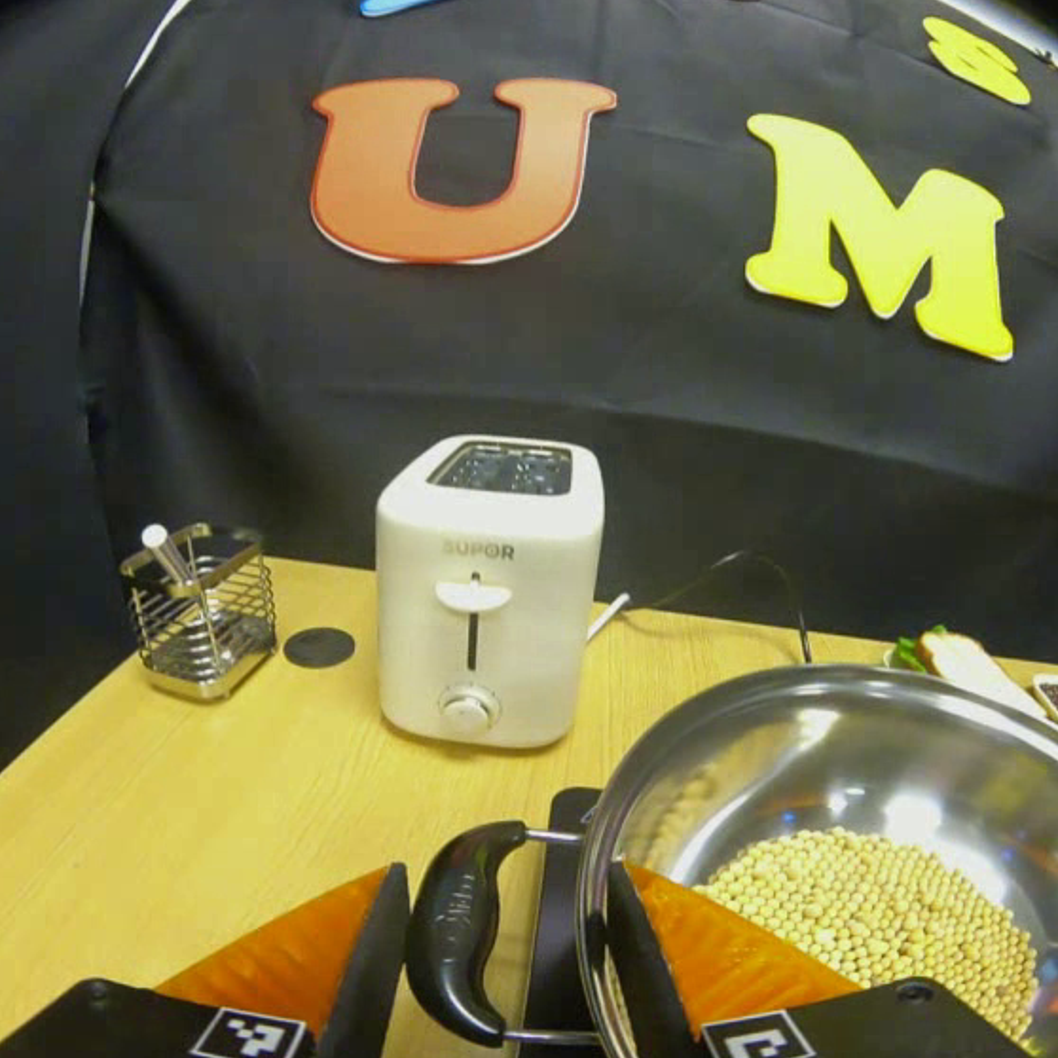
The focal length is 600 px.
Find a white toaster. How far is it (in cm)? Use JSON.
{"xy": [493, 509], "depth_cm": 29.4}
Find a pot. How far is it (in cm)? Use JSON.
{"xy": [829, 746], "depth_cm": 24.5}
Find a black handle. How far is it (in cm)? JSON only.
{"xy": [450, 935], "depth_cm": 12.2}
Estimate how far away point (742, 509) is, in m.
0.58
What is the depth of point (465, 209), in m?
0.46
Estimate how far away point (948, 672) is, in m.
0.42
